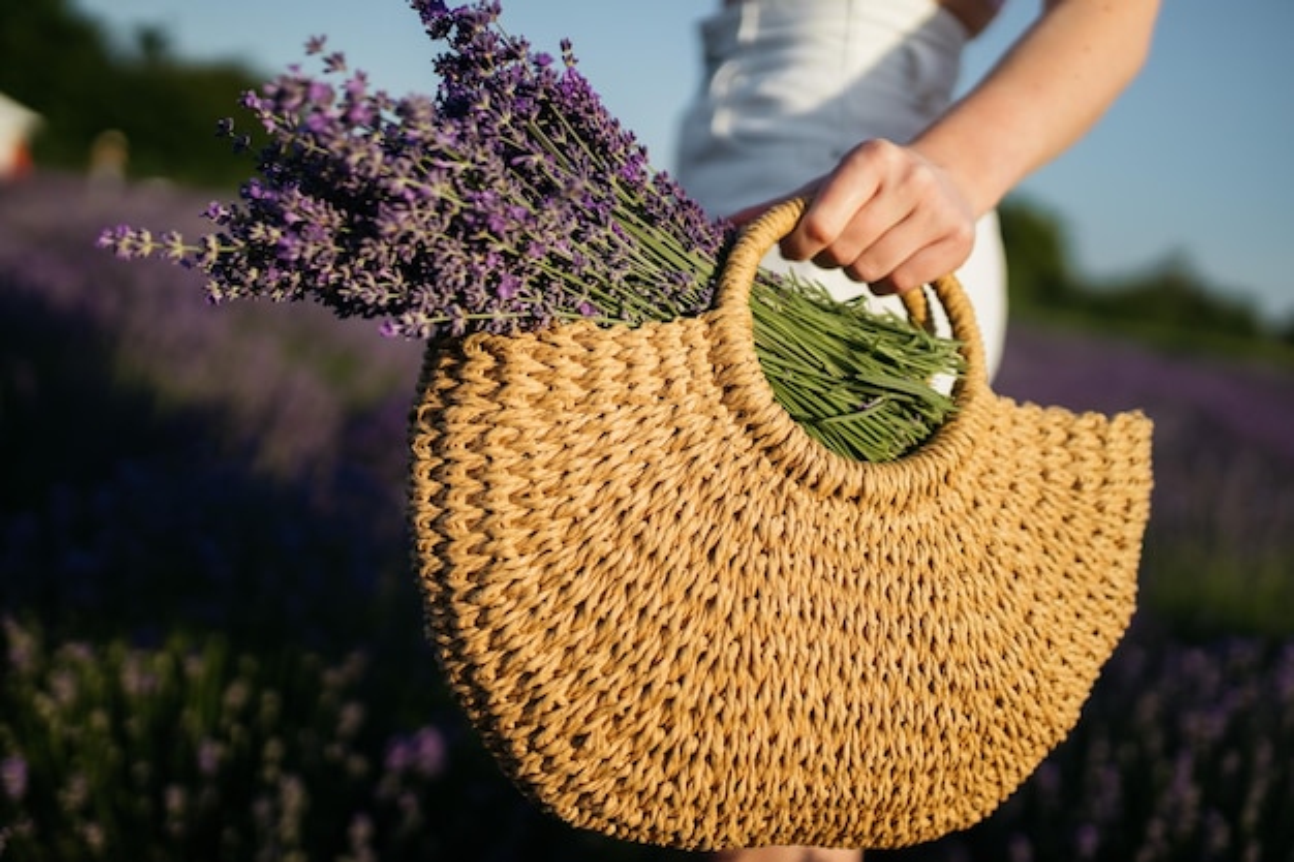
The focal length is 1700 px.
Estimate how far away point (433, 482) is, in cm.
86.7
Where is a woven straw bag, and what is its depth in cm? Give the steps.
Position in the image: (757, 581)
Endpoints: (416, 532), (1117, 637)
Apparent span = sqrt((1117 - 416)**2 + (637 - 532)**2) = 709 px
Real span ~ 37.2 cm
Depth = focal length * real span / apparent span = 1700 * 37.2 / 709 = 89.2 cm
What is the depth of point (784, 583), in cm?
88.8
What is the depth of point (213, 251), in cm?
83.4
